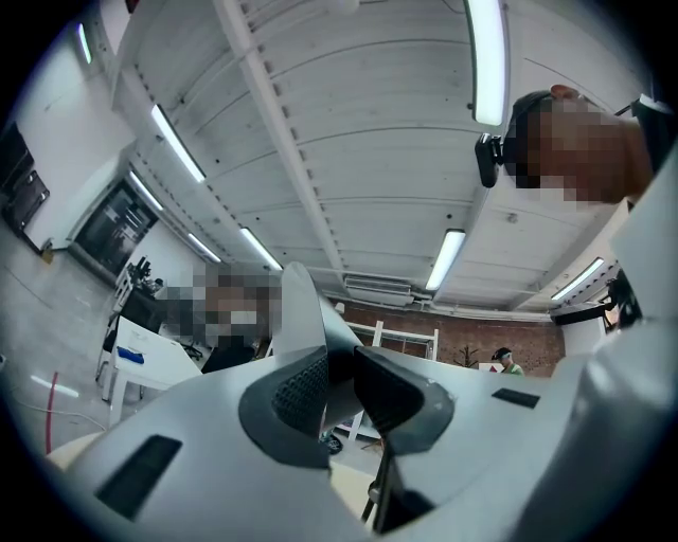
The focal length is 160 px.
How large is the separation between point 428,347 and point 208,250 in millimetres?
5881

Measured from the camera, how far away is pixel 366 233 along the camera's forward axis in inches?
89.88

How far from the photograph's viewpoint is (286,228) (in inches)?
105.76

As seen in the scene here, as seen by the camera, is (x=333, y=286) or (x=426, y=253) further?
(x=333, y=286)

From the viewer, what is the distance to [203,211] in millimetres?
2752

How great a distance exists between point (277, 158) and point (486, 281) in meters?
3.719

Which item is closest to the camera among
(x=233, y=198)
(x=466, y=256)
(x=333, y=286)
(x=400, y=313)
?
(x=466, y=256)

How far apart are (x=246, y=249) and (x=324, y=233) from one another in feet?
8.154

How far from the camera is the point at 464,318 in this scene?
2.881m

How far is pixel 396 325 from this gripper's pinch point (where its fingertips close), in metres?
3.519

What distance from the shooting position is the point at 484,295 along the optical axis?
261.5cm

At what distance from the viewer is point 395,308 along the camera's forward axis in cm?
337.6

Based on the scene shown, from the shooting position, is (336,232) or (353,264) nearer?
(336,232)

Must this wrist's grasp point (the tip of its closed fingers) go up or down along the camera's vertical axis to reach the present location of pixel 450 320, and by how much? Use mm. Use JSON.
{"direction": "down", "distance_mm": 1017}

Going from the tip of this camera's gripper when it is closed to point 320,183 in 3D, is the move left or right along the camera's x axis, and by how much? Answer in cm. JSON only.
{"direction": "left", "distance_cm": 25.0}

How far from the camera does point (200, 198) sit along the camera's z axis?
2.360 meters

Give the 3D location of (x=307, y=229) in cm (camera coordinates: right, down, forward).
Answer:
(-54.2, -68.1, 256.3)

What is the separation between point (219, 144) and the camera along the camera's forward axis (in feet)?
4.856

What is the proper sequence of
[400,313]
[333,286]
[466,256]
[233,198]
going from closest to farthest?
[466,256] < [233,198] < [400,313] < [333,286]

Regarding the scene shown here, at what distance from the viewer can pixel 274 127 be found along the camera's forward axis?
1.108m

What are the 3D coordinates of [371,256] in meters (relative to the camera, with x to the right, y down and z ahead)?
(0.528, -0.235, 2.714)

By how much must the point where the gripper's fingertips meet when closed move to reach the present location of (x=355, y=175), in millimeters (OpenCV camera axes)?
(151, -1083, 1464)

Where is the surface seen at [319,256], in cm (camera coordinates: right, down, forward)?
(-42.7, -27.5, 318.7)

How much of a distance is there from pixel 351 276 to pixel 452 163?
2.474 m

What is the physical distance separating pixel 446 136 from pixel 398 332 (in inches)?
108.41

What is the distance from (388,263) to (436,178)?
162.8 centimetres

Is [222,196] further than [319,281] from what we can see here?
No
